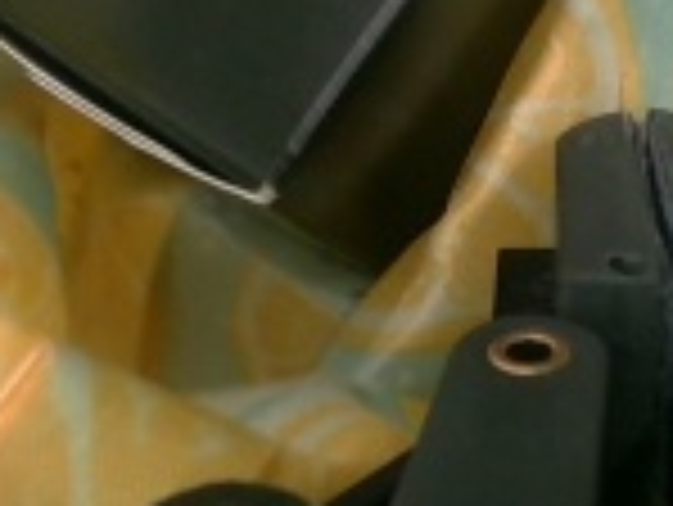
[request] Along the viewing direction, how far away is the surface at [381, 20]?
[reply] 8.4 cm.
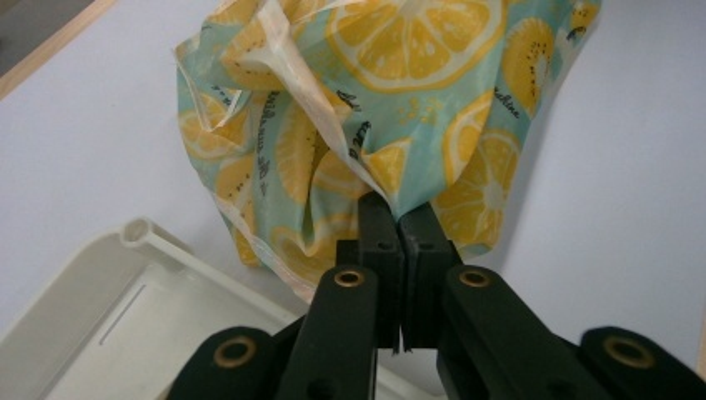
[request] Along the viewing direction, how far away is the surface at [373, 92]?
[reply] 9.6 cm.
